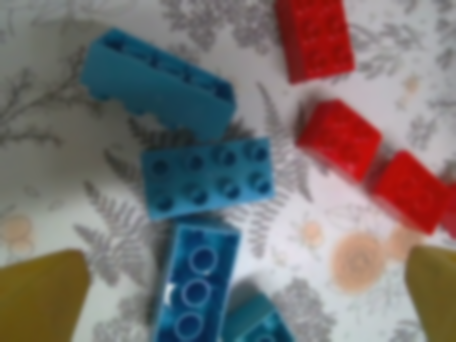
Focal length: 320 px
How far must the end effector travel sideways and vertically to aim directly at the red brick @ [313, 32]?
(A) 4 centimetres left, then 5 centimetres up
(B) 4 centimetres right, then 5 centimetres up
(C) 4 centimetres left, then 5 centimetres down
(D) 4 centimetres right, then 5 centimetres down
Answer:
(B) 4 centimetres right, then 5 centimetres up
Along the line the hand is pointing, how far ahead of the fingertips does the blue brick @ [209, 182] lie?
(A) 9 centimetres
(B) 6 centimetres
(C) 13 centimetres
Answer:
(B) 6 centimetres
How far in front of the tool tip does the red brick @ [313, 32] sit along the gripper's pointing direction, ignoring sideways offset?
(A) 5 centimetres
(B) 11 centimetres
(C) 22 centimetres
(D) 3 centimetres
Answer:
(B) 11 centimetres
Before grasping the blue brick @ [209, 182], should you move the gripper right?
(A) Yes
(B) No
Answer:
(B) No
